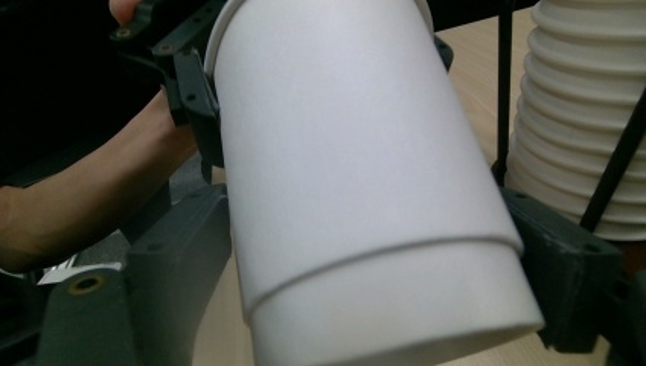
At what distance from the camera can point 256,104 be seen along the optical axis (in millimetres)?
72

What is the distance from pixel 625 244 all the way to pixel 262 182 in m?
0.20

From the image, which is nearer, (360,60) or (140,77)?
(360,60)

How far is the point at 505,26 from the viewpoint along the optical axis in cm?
17.3

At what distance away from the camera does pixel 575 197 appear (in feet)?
0.54

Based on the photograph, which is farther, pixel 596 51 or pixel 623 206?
pixel 623 206

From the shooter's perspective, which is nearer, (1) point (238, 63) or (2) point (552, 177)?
(1) point (238, 63)

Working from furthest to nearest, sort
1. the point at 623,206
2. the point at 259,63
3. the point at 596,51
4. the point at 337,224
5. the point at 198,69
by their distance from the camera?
the point at 623,206
the point at 596,51
the point at 198,69
the point at 259,63
the point at 337,224

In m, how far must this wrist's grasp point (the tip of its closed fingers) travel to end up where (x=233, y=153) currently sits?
0.05

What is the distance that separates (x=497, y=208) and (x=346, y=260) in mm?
31

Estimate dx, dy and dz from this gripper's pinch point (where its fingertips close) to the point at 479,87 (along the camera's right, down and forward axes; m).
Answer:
(0.153, -0.105, 0.229)

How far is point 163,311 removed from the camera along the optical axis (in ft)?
0.20

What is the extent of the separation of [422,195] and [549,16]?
0.14m

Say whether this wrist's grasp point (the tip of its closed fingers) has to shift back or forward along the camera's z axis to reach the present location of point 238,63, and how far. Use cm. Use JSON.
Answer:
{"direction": "back", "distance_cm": 2.7}

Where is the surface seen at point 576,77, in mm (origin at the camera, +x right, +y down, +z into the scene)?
(106, -44, 137)

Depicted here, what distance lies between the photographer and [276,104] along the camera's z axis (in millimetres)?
64

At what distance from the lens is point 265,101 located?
2.58 inches

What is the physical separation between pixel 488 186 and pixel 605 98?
112mm

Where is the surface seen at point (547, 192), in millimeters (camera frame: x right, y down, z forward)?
(119, 6, 174)

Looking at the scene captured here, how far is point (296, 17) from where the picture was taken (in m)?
0.07

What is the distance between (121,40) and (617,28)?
183 millimetres

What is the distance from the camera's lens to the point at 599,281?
0.202 ft

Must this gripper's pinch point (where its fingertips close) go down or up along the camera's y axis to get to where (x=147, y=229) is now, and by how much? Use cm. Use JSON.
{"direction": "down", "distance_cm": 5.4}

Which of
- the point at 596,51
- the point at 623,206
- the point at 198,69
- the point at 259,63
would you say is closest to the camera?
the point at 259,63

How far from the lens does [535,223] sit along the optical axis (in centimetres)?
7.2

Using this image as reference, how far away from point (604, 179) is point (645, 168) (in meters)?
0.01

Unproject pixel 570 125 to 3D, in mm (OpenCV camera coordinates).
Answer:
(112, -26, 149)
